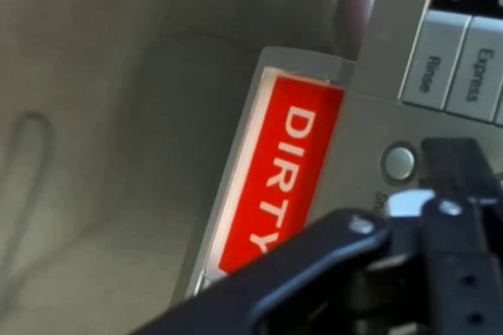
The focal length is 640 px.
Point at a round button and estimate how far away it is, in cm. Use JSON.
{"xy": [399, 163], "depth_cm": 19.4}
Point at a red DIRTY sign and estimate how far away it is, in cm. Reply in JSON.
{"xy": [290, 157], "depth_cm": 23.1}
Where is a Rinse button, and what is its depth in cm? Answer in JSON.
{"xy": [435, 59], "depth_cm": 19.4}
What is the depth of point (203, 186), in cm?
26.1
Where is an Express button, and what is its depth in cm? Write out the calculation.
Position in the image: (485, 69)
Opposite edges: (468, 117), (496, 20)
Apparent size = sqrt((496 - 468)^2 + (117 - 20)^2) = 101 px
Physical size ≈ 3.0 cm
Depth = focal length * physical size / apparent size = 640 * 3.0 / 101 = 19.0 cm
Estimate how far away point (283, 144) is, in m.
0.234
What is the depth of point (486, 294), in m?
0.094
